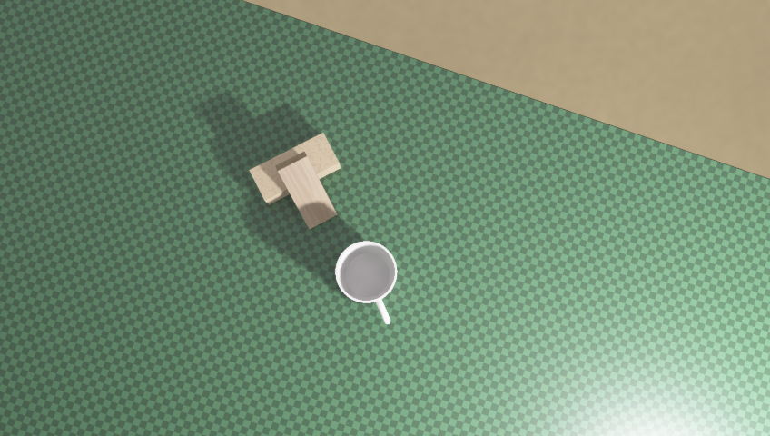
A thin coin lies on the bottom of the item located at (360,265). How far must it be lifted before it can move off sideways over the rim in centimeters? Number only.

9.1

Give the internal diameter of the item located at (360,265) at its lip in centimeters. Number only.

8.4

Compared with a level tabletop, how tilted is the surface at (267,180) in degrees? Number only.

0

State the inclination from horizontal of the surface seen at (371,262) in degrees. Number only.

0

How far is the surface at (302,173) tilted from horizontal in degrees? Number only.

38

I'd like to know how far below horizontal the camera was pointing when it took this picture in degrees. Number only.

83

